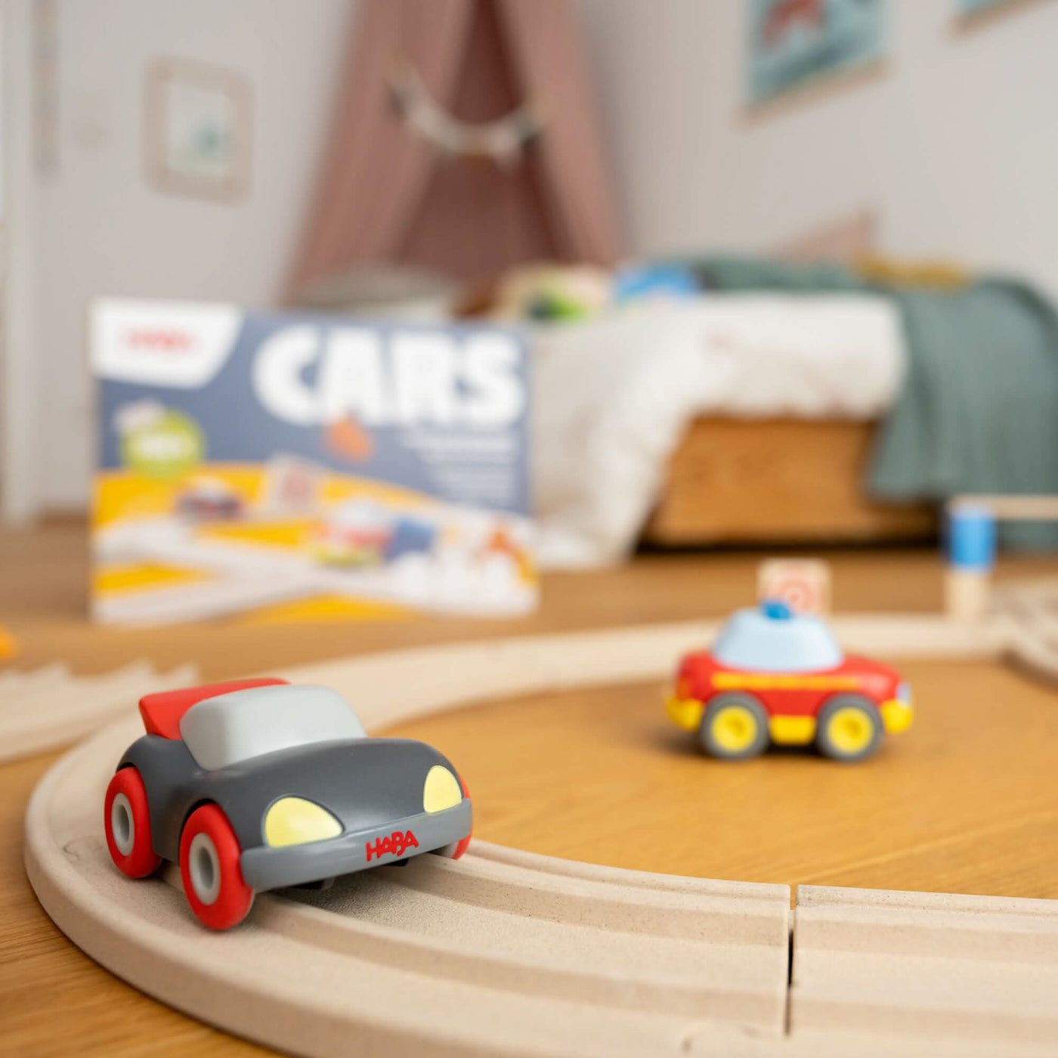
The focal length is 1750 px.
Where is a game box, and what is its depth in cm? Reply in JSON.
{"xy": [306, 465], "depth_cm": 116.0}
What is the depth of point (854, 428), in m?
1.675
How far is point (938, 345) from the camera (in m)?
1.654
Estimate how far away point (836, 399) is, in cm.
163.1
